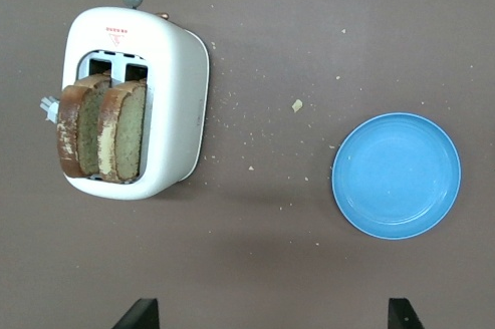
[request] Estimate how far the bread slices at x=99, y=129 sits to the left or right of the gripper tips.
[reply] That's 185 millimetres left.
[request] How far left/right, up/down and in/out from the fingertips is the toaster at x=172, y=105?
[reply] Go 139 millimetres left, 99 millimetres up and 298 millimetres forward.
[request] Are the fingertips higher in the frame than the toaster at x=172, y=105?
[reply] No.
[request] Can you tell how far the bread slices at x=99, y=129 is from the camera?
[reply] I'd estimate 377 millimetres.
